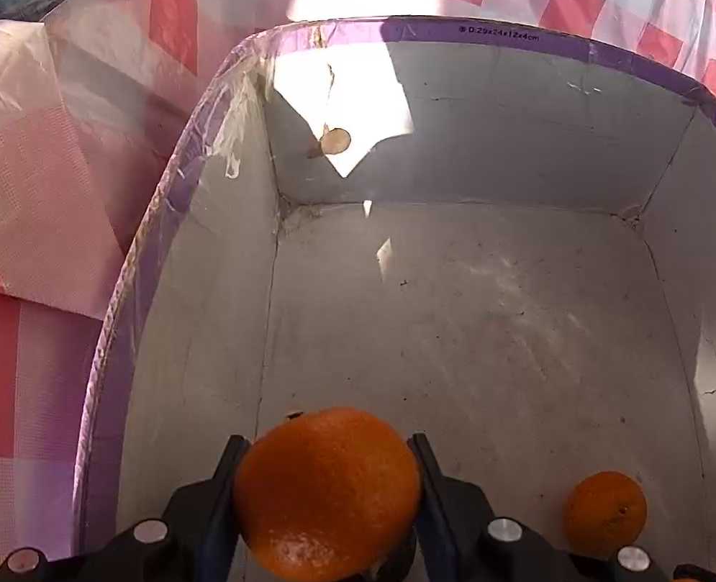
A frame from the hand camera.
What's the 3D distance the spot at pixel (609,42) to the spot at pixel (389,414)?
38.5 centimetres
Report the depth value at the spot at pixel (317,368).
21.5 centimetres
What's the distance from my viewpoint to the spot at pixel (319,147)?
23.6 centimetres
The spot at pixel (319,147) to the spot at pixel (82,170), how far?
15.0 centimetres
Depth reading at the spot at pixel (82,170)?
10.3 centimetres
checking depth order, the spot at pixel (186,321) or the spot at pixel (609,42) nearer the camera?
the spot at pixel (186,321)
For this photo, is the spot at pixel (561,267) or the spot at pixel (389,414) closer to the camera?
the spot at pixel (389,414)
